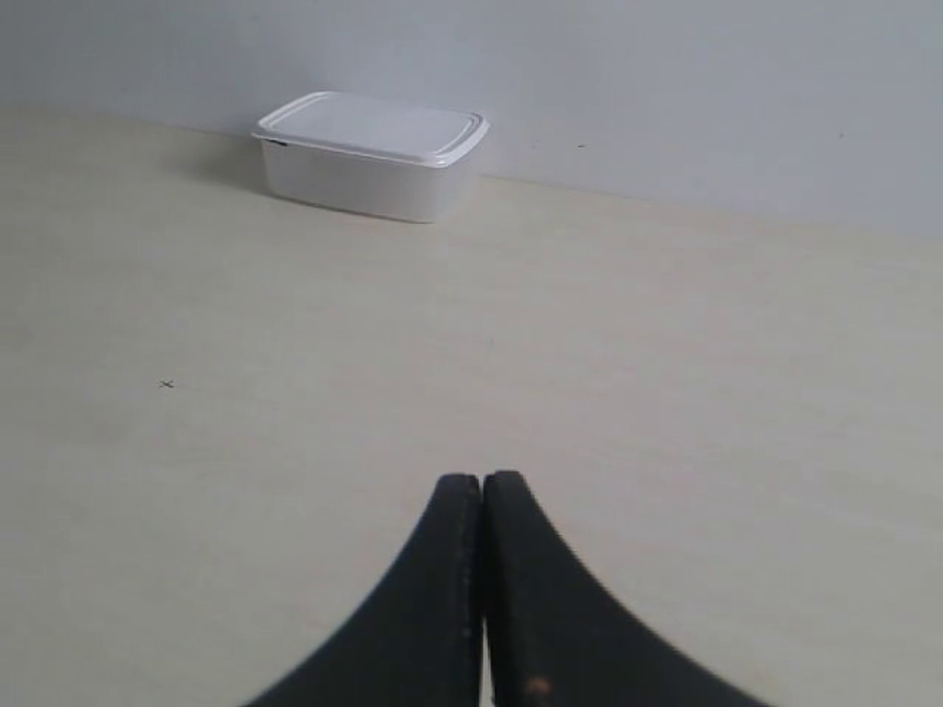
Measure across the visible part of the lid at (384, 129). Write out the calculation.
True size ≈ 19.1 cm
Endpoints: (273, 112), (476, 144)
Apparent size = √((476 - 273)² + (144 - 112)²) = 206 px
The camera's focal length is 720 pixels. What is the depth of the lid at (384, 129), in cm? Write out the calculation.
Depth = focal length · true size / apparent size = 720 · 19.1 / 206 = 66.8 cm
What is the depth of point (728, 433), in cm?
41.0
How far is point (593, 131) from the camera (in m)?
0.664
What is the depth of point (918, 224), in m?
0.625
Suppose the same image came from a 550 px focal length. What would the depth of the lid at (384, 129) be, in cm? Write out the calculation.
Depth = focal length · true size / apparent size = 550 · 19.1 / 206 = 51.0 cm
